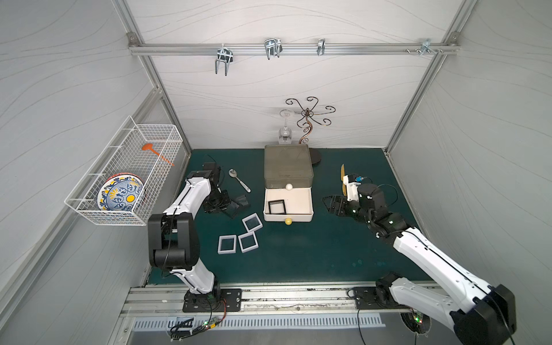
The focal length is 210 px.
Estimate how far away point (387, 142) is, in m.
1.239
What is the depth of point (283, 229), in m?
0.922
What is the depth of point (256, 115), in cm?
110.0
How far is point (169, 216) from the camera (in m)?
0.486
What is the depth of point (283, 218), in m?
0.854
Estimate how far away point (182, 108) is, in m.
1.045
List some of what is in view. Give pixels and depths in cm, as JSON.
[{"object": "three-tier drawer organizer", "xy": [289, 176], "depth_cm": 85.3}, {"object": "clear wine glass", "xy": [285, 133], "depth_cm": 97.1}, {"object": "metal spoon", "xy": [232, 172], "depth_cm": 110.9}, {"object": "ornate metal cup stand", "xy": [304, 122], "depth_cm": 86.9}]
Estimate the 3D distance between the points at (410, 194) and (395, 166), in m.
0.203
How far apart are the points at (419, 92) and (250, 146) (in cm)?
88.5
